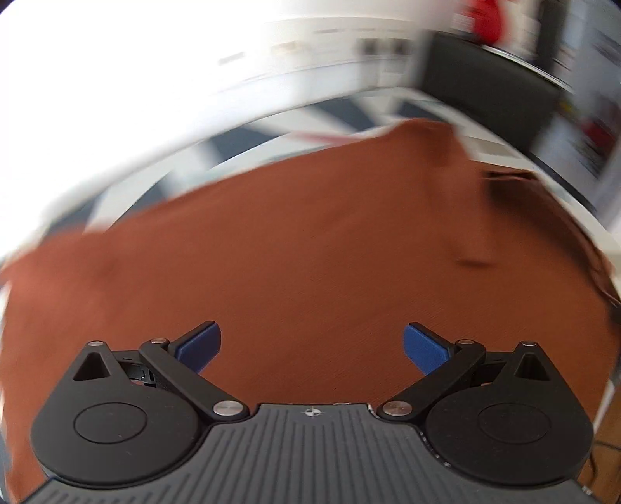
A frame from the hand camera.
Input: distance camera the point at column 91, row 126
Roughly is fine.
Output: about 262 mm
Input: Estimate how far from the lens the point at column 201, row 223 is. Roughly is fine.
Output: about 254 mm
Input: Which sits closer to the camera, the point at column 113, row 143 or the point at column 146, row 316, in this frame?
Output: the point at column 146, row 316
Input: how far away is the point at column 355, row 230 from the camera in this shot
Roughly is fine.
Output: about 246 mm
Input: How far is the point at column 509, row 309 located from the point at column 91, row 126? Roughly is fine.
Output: about 505 mm
